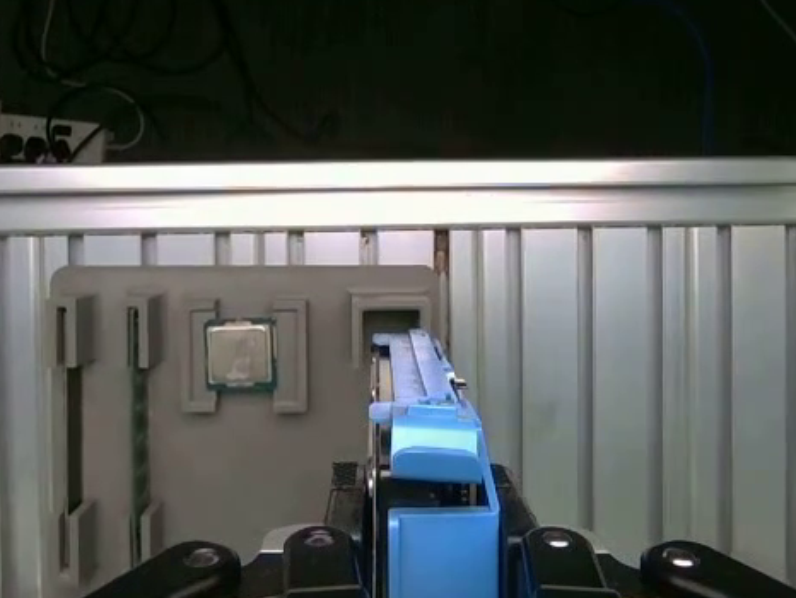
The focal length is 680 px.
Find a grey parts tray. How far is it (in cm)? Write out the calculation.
Pixel: (209, 390)
Opposite edges: (240, 267), (240, 552)
Size in pixels = 552 - 267 = 285 px
Real size: about 15.4 cm
Depth = focal length * real size / size in pixels = 680 * 15.4 / 285 = 36.7 cm
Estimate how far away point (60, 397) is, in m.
0.353
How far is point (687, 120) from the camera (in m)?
1.240
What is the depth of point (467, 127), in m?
1.222
